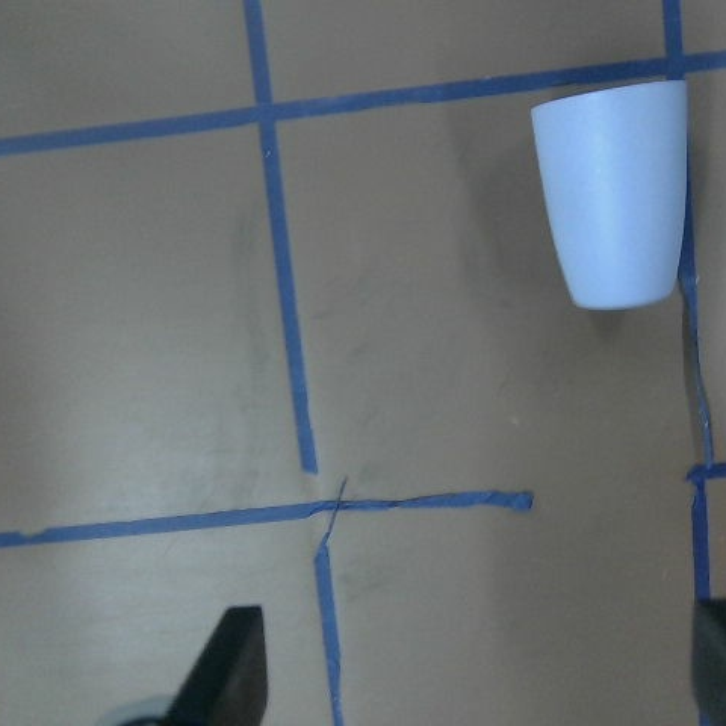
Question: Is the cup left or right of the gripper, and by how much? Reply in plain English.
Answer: That's 7.8 centimetres to the right.

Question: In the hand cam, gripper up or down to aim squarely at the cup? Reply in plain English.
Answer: Up in the wrist-cam view.

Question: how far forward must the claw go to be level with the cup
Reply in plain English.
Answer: 19.7 centimetres along the approach axis.

